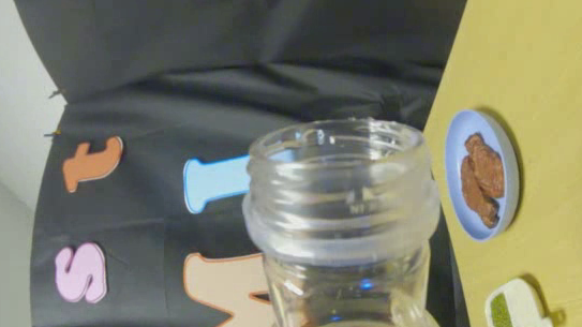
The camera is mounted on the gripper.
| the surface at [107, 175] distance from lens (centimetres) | 111.7 |
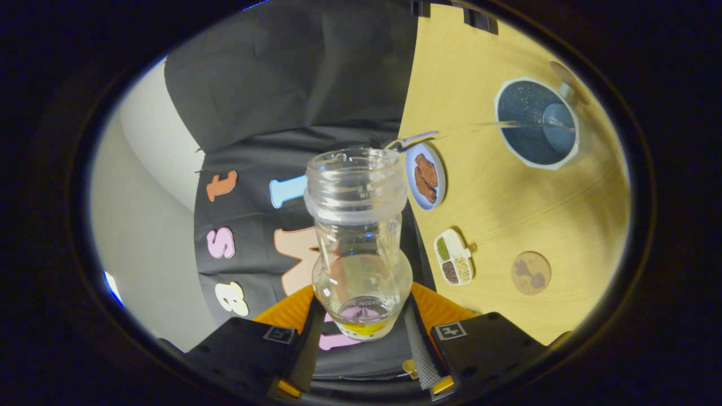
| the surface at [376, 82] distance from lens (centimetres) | 71.6 |
